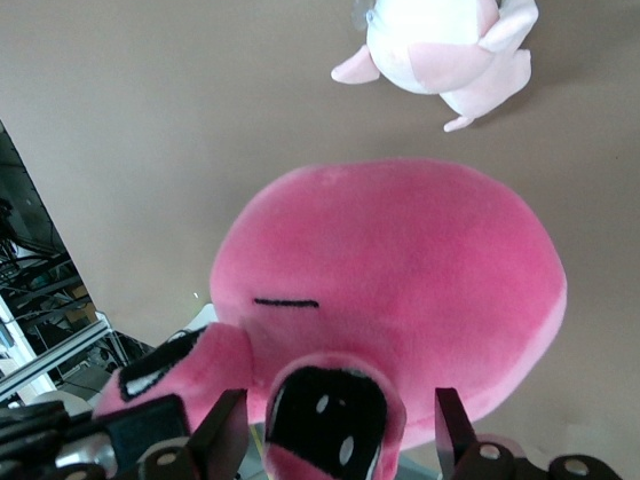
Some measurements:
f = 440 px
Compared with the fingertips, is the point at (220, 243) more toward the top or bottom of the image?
Top.

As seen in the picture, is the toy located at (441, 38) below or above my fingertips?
Above.

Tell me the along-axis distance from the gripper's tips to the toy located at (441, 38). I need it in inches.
7.0 inches.

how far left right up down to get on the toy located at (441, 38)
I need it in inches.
2.5 inches right and 7.4 inches up.

